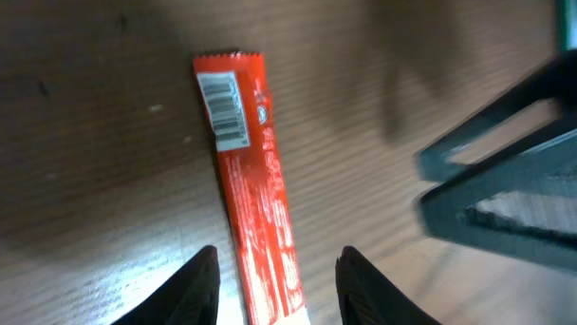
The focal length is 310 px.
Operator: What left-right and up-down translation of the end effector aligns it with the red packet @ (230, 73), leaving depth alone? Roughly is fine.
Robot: left: 2 centimeters, up: 4 centimeters
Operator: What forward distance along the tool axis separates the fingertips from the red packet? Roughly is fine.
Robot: 7 centimeters
